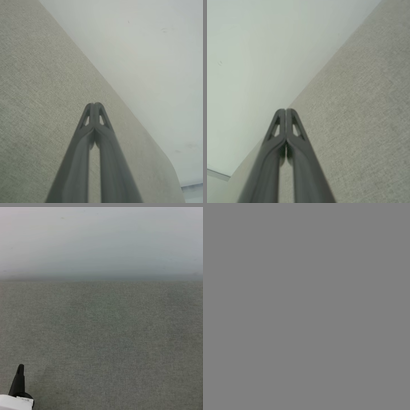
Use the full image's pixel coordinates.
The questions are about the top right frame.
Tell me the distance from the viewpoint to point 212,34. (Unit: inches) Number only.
20.9

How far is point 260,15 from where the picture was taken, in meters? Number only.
0.521

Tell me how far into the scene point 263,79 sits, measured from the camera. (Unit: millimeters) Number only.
637

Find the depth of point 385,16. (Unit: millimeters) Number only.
324

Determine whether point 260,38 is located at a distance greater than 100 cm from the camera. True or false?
false

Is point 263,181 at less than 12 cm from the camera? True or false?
true

